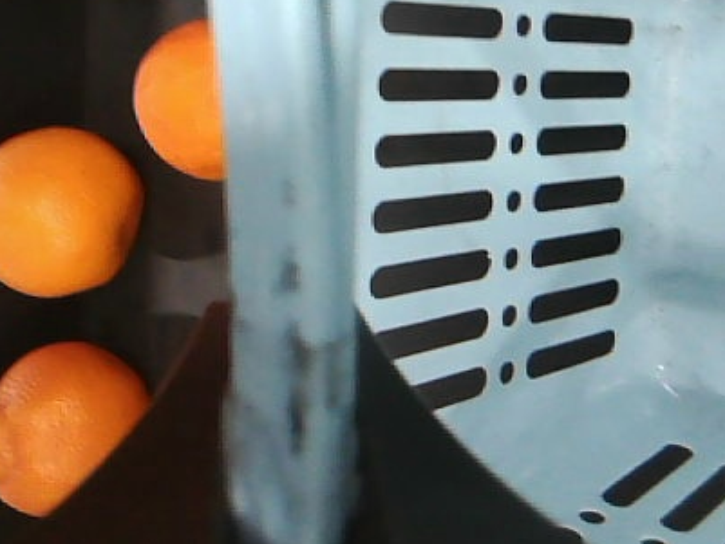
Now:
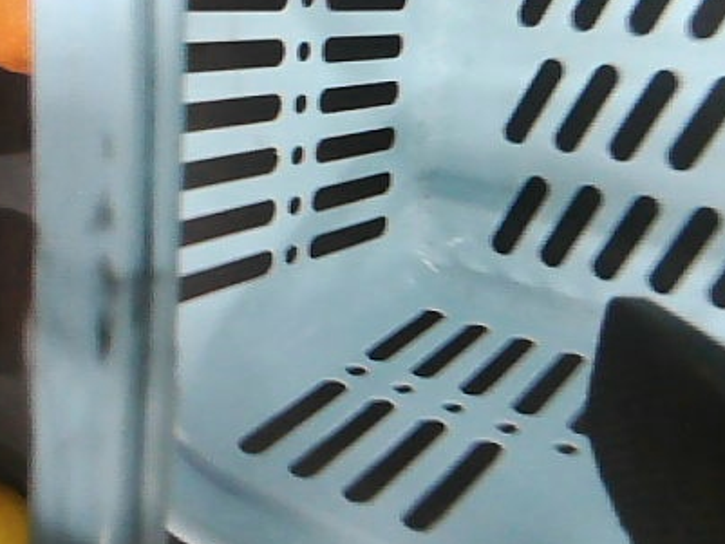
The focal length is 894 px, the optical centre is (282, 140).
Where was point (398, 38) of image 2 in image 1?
[622, 128]
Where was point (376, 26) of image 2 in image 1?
[597, 115]
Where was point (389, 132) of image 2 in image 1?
[615, 234]
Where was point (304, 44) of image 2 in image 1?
[517, 135]
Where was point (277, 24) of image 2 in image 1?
[487, 114]
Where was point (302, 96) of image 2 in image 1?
[515, 193]
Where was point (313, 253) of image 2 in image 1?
[532, 372]
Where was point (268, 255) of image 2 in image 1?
[481, 373]
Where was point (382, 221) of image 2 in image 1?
[610, 336]
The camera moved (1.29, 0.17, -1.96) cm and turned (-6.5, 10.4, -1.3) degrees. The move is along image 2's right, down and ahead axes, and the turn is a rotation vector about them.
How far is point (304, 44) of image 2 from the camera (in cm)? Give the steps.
Match in image 1: (517, 135)
Lens distortion: small
With the camera's turn undone = (517, 135) rotated by (6.5, -10.4, 1.3) degrees = (352, 38)
Shift in x = 352 − 304 = 48 px
Pixels from centre = 352 − 282 = 70 px
Depth = (focal length × move right − pixels from centre × move ahead) / shift = (894 × 1.29 − 70 × (-1.96)) / 48 = (1153.26 − (-137.2)) / 48 = 1290.46 / 48 = 26.9 cm
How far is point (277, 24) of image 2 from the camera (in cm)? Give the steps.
Match in image 1: (487, 114)
Lens distortion: small
With the camera's turn undone = (487, 114) rotated by (6.5, -10.4, 1.3) degrees = (324, 16)
Shift in x = 324 − 277 = 47 px
Pixels from centre = 324 − 282 = 42 px
Depth = (focal length × move right − pixels from centre × move ahead) / shift = (894 × 1.29 − 42 × (-1.96)) / 47 = (1153.26 − (-82.32)) / 47 = 1235.58 / 47 = 26.3 cm
